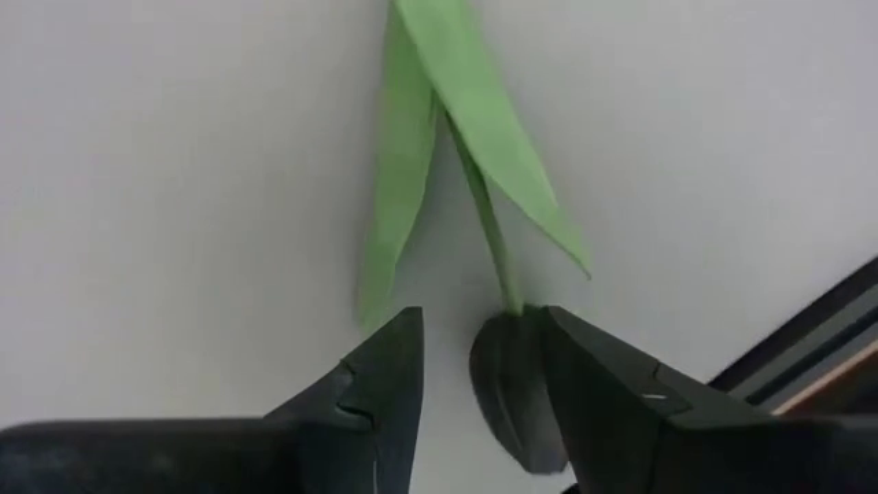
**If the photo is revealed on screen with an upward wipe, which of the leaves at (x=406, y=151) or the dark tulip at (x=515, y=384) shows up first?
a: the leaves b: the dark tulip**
b

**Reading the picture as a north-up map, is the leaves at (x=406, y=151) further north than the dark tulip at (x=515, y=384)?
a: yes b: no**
a

